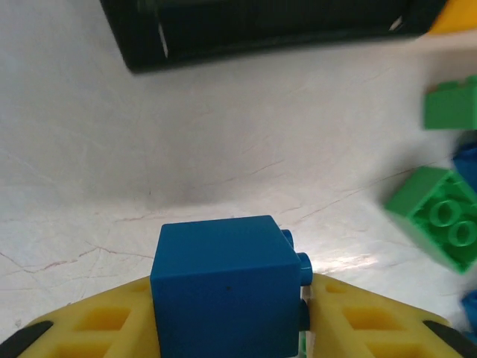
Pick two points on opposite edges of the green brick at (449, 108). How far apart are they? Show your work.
Actual span ≈ 2.4 cm
Edge pixels: (449, 81), (449, 129)
Span in pixels = 129 - 81 = 48 px
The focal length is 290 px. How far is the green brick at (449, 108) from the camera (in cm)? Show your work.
Distance from the camera = focal length × actual span / span in pixels = 290 × 2.4 / 48 = 14.5 cm
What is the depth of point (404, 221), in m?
0.146
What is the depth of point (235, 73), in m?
0.140
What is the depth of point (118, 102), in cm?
13.6
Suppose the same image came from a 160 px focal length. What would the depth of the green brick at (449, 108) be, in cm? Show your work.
Distance from the camera = focal length × actual span / span in pixels = 160 × 2.4 / 48 = 8.0 cm
